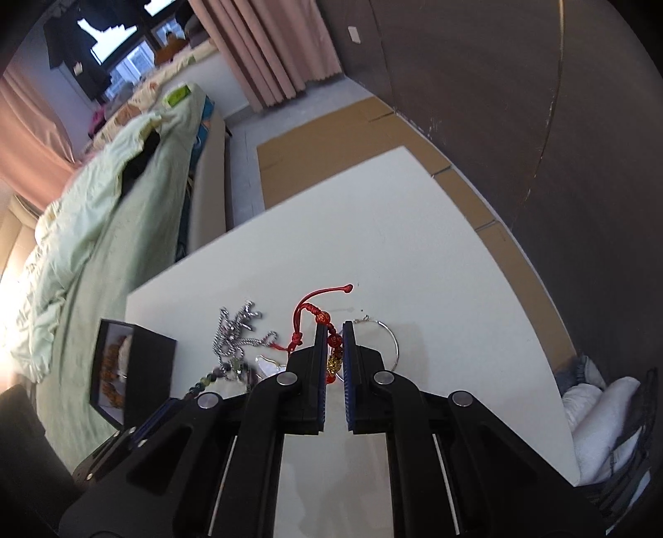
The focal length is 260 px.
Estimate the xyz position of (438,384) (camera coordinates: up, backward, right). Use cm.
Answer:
(-8.2, -15.0, 7.3)

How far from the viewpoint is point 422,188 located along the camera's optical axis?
0.22 meters

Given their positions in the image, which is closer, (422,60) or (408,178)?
(408,178)

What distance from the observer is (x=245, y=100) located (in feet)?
4.40

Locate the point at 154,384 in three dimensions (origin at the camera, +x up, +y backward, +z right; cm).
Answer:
(-12.3, -19.4, -18.4)

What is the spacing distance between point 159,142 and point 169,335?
71.2cm

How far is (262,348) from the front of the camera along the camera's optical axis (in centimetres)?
20.6

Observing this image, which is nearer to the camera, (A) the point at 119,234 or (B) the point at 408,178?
(B) the point at 408,178

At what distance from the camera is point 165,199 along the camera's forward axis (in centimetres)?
52.3

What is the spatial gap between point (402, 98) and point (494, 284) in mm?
1007

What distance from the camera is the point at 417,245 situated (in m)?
0.20

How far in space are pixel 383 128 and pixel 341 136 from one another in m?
0.19

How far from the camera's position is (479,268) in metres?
0.17

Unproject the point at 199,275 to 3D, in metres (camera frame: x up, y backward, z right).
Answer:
(-0.013, -0.271, -0.156)

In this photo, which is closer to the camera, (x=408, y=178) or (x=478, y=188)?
(x=408, y=178)

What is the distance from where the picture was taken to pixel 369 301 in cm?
19.5

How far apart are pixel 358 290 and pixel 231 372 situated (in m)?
0.14

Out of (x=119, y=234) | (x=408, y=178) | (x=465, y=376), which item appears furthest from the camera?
(x=119, y=234)

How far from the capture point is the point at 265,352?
0.20m

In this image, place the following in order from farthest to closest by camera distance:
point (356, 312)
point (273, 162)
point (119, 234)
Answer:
point (273, 162) → point (119, 234) → point (356, 312)

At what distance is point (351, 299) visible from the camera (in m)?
0.20

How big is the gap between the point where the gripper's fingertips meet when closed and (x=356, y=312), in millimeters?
67

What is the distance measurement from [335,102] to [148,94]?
1.20 metres

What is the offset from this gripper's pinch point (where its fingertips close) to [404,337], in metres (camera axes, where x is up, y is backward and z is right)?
(-0.016, -0.044, 0.051)

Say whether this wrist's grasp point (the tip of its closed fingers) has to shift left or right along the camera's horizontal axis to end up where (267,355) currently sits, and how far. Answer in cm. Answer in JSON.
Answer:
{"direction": "left", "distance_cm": 5.6}

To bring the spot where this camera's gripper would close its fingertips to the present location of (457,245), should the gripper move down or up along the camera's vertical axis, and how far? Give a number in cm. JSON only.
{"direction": "up", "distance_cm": 5.3}

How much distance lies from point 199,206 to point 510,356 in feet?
2.63
